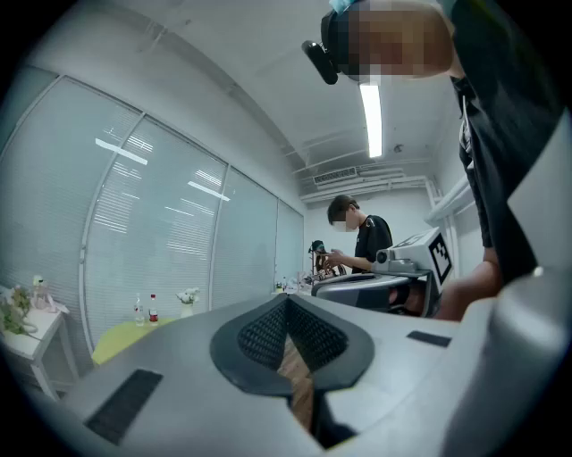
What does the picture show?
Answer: A fisheye view over a dark textured gripper shows a white room with two people in dark shirts, some equipment, frosted glass panels, and small tables holding bottles and flowers.
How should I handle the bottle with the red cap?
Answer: Grip it gently around the body and keep it upright so it doesn't tip or spill.
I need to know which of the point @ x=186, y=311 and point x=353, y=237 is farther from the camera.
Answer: Point x=353, y=237.
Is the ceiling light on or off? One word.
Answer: On
